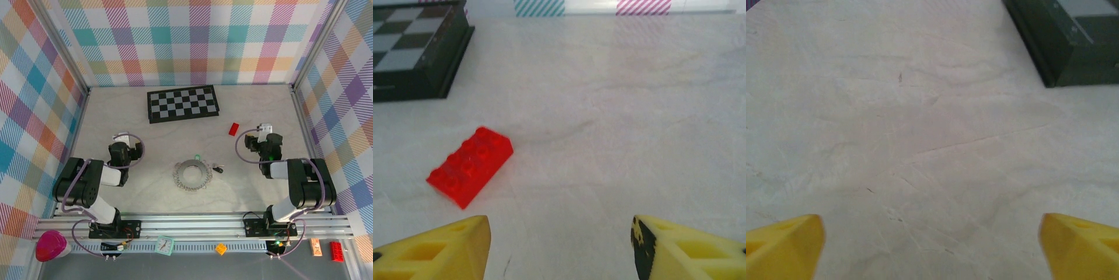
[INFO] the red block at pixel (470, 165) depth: 17.1 centimeters
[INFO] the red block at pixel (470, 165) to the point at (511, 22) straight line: 30.2 centimeters
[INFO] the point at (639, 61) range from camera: 28.8 centimeters
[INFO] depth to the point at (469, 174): 16.9 centimeters
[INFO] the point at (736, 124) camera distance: 21.4 centimeters
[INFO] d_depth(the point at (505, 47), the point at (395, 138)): 10.3 centimeters
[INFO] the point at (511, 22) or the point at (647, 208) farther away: the point at (511, 22)
